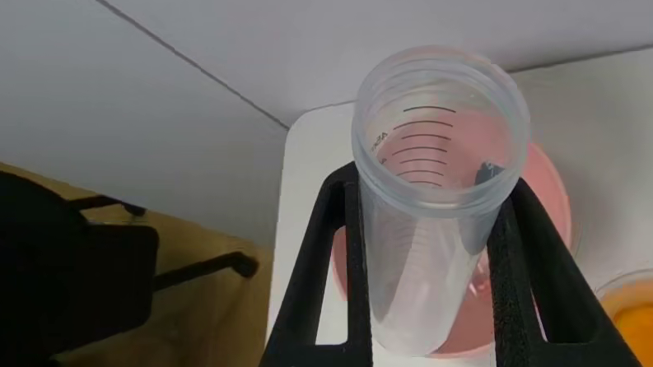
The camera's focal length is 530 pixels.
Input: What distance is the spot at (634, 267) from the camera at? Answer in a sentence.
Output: Relative to the camera, the spot at (634, 267) sits at a depth of 0.318 m.
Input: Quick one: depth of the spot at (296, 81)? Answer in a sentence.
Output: The picture puts the spot at (296, 81) at a depth of 0.438 m.
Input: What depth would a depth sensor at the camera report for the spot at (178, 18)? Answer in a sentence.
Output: The range from the camera to the spot at (178, 18) is 0.367 m.
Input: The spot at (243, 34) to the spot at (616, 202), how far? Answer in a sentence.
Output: The spot at (616, 202) lies at a distance from the spot at (243, 34) of about 0.278 m.
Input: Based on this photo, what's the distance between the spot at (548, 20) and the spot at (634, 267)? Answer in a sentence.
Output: Going straight from the spot at (548, 20) to the spot at (634, 267) covers 0.167 m.
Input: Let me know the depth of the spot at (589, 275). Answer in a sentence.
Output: The z-distance from the camera to the spot at (589, 275) is 0.330 m.
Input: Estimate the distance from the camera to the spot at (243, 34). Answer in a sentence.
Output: From the lens, the spot at (243, 34) is about 0.378 m away.
